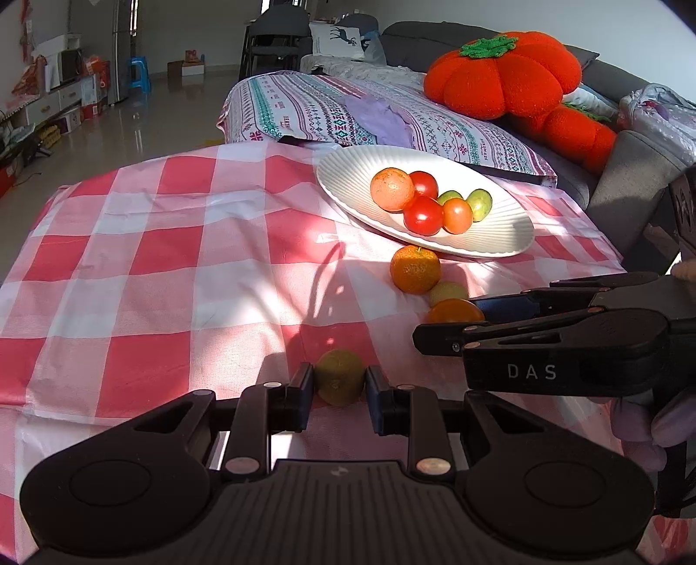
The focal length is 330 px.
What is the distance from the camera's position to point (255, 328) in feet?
0.61

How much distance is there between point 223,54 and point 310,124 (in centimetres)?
456.5

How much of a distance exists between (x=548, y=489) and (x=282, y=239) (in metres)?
0.24

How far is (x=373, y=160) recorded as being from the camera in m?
0.33

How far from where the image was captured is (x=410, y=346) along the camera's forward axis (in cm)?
19.6

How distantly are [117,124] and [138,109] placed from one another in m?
0.47

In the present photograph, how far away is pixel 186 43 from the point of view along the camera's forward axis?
3018 millimetres

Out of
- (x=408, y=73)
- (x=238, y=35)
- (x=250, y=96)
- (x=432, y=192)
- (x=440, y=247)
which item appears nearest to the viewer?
(x=440, y=247)

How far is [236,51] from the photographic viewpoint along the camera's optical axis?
10.860 feet

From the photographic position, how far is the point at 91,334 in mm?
160

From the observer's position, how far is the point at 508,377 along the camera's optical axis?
0.11m

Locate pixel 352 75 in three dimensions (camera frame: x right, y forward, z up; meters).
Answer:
(0.059, 1.208, 0.998)

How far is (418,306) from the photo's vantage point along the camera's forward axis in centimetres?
22.2

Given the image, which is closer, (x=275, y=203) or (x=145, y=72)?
(x=275, y=203)

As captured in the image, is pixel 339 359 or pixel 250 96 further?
pixel 250 96

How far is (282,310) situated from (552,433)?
164 mm

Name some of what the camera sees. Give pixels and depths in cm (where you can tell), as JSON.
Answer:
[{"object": "crumpled lilac cloth", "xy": [383, 120], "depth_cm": 38.0}, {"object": "orange pumpkin-shaped plush", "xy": [505, 74], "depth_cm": 43.8}, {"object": "grey sofa", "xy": [631, 170]}, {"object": "red-and-white checked tablecloth", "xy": [174, 270], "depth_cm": 21.0}, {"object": "patterned striped cushion", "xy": [313, 109], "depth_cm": 37.3}]

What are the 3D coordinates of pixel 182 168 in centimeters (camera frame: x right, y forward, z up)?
(-16.2, 29.1, 13.5)
